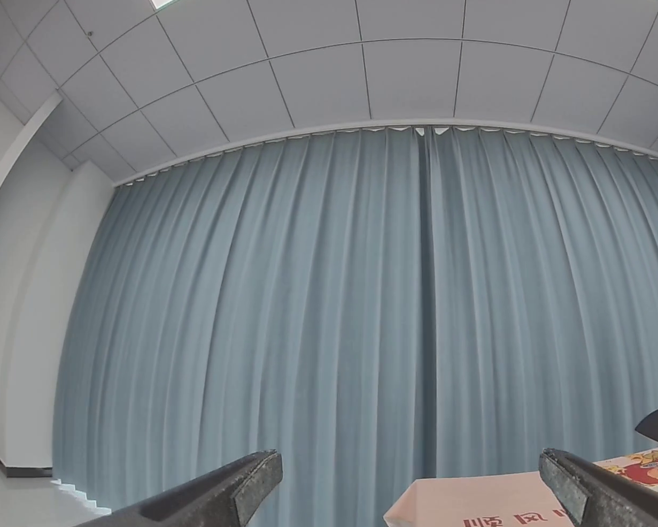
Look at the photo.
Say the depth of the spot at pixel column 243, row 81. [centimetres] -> 187.8cm
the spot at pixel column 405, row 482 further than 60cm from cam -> yes
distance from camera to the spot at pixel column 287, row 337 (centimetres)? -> 144.0cm
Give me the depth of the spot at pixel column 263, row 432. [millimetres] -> 1234mm
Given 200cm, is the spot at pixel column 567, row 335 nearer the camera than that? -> yes
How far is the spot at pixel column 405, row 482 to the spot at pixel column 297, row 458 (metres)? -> 0.522m
